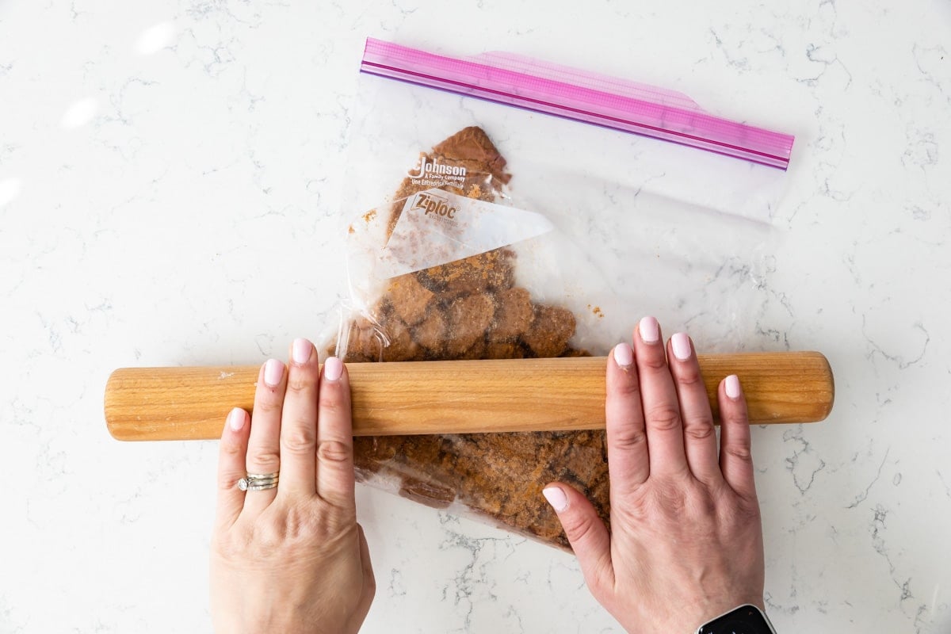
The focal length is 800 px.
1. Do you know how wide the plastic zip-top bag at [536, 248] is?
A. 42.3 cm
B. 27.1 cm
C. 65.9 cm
B. 27.1 cm
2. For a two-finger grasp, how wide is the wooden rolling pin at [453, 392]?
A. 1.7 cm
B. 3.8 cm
B. 3.8 cm
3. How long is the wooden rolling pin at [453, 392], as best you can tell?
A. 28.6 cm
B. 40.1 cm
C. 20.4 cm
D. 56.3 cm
B. 40.1 cm
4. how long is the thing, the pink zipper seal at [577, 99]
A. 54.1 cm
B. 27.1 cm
B. 27.1 cm
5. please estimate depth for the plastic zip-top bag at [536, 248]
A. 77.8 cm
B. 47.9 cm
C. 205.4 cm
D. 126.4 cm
B. 47.9 cm
